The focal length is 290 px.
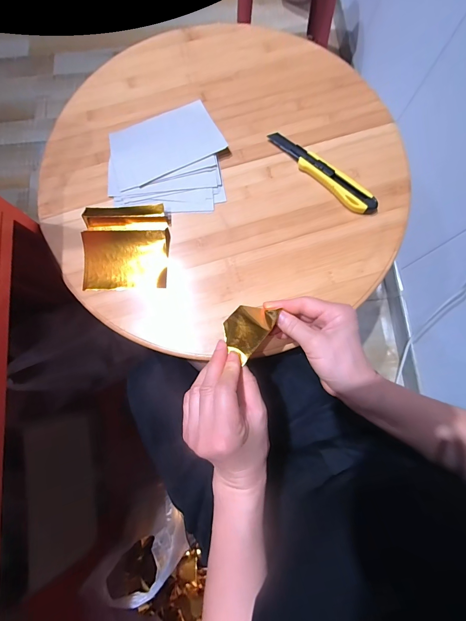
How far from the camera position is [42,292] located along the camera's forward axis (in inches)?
24.87

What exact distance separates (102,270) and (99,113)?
0.277m

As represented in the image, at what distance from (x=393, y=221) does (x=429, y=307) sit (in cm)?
45.1

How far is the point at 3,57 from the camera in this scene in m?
1.152

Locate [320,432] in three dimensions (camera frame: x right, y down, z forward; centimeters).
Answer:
(12.8, 17.8, 42.8)

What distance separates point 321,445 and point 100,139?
1.914ft

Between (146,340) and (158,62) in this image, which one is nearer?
(146,340)

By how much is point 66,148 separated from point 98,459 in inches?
26.74

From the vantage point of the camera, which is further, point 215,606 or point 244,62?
point 244,62

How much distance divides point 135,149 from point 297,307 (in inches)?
14.02

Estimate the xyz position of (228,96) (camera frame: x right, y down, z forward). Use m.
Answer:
(-0.007, -0.356, 0.489)

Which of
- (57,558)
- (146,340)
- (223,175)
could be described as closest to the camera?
(146,340)

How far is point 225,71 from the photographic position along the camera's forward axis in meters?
0.495

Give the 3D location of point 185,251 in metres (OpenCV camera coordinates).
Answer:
(-0.070, -0.087, 0.439)

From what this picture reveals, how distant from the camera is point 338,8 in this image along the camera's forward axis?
1099 mm

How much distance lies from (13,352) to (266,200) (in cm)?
53.2

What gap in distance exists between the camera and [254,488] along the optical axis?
29.8 cm

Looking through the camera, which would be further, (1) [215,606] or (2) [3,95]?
(2) [3,95]

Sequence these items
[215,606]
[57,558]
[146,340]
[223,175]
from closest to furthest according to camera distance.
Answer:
[215,606], [146,340], [223,175], [57,558]

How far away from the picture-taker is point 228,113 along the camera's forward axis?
485 millimetres

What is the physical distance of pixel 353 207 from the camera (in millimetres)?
440

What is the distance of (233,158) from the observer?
468 millimetres

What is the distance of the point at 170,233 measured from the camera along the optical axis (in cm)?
44.2
